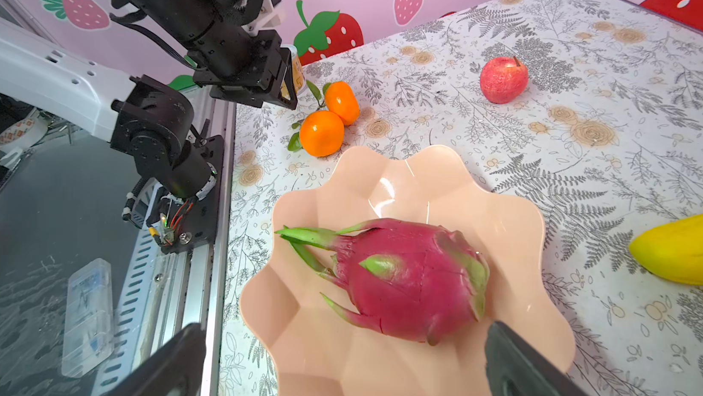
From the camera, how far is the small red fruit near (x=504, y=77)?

374mm

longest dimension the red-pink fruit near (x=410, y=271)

154mm

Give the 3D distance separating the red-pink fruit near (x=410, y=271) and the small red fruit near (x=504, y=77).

298mm

